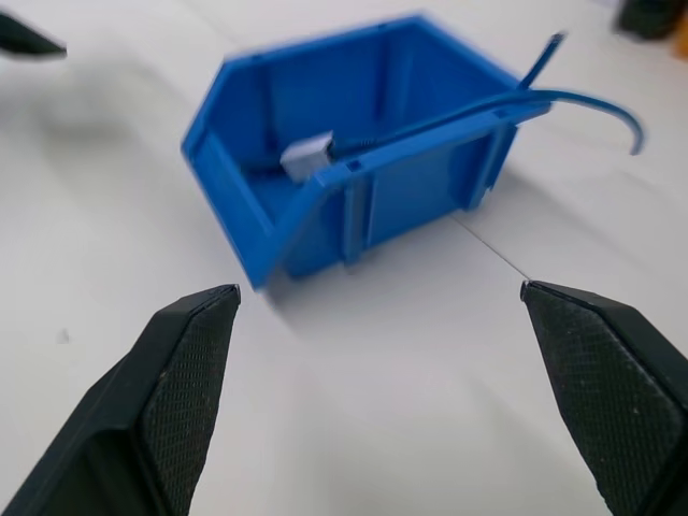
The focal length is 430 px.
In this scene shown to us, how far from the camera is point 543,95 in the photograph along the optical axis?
0.730 feet

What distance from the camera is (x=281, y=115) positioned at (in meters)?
0.278

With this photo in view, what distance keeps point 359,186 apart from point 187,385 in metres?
0.142

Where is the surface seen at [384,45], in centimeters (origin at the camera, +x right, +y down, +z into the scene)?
(3.1, -13.9, 28.0)

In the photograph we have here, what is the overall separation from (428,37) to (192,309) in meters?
0.258

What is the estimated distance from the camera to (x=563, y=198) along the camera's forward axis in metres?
0.286

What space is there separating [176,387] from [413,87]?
278 millimetres

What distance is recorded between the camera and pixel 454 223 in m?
0.273

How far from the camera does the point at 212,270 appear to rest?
0.244 meters

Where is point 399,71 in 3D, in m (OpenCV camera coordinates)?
(0.043, -0.128, 0.294)

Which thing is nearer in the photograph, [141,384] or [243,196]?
[141,384]

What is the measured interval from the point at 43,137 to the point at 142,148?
0.080 meters

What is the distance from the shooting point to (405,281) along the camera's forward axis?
24.5 centimetres

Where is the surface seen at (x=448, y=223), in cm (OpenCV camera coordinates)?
(7.1, -2.1, 27.3)

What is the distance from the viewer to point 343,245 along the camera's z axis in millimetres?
226

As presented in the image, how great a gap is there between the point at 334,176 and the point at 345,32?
13.7cm

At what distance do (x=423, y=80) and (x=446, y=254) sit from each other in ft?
0.395

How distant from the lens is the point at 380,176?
0.200 metres

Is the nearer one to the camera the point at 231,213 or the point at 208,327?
the point at 208,327

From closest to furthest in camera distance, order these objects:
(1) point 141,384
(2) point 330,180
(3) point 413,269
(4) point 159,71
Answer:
1. (1) point 141,384
2. (2) point 330,180
3. (3) point 413,269
4. (4) point 159,71

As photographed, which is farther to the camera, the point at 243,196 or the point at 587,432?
the point at 243,196

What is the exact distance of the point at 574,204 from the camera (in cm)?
28.3

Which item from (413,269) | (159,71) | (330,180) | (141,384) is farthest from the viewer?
(159,71)
